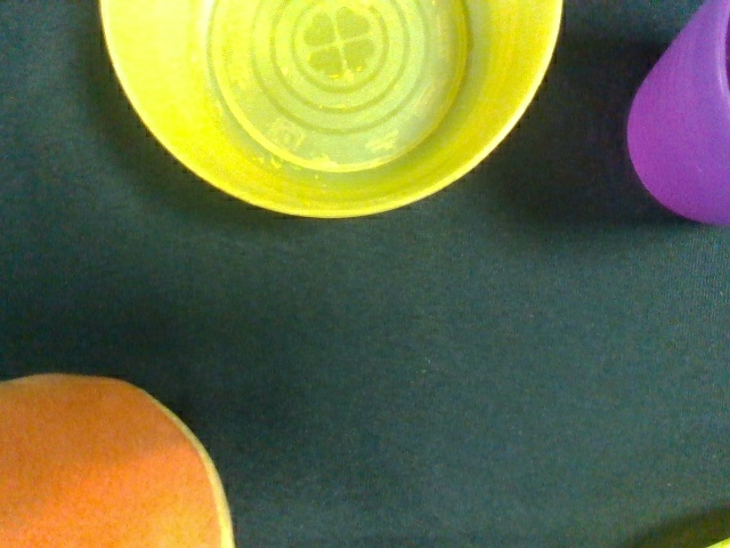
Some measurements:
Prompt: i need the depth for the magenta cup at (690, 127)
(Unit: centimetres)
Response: about 18.2 cm

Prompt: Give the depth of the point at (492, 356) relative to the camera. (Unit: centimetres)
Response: about 22.5 cm

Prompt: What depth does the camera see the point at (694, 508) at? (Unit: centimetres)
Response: about 22.4 cm

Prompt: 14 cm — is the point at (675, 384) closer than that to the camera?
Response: nope

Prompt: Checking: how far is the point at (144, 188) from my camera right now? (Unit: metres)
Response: about 0.229 m

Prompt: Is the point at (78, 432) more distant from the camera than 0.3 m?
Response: nope

